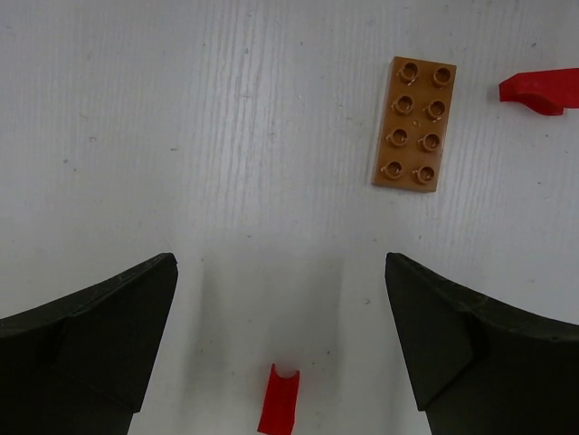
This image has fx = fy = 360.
If this photo were turned upside down, which would then appear higher in it: the red wedge or the small red curved lego at pixel (279, 410)?
a. the red wedge b. the small red curved lego
b
Which word wrongly describes where the red wedge is relative to the small red curved lego at pixel (279, 410), left or right?
a. left b. right
a
If this photo were rotated 90 degrees counterclockwise, would the red wedge end up below or above the small red curved lego at pixel (279, 410)?
a. below b. above
b
Suppose the gripper picks items starting from the bottom of the frame and working up. Which of the red wedge or the small red curved lego at pixel (279, 410) does it pick second?
a. the red wedge b. the small red curved lego
a
